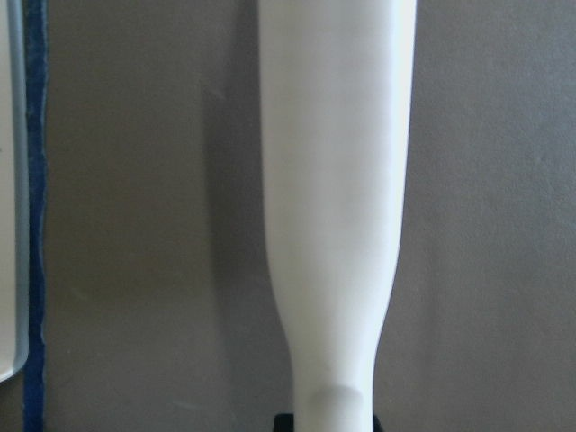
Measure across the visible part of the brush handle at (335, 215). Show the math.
Real size ≈ 4.1 cm
Edge pixels: (265, 215), (400, 215)
Size in the image = 400 - 265 = 135 px
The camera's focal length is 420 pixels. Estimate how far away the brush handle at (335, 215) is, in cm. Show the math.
Depth = focal length × real size / size in the image = 420 × 4.1 / 135 = 12.8 cm
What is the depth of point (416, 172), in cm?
18.6
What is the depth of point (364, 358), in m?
0.118
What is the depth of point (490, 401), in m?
0.198
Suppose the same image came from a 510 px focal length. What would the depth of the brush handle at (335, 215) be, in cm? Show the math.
Depth = focal length × real size / size in the image = 510 × 4.1 / 135 = 15.5 cm
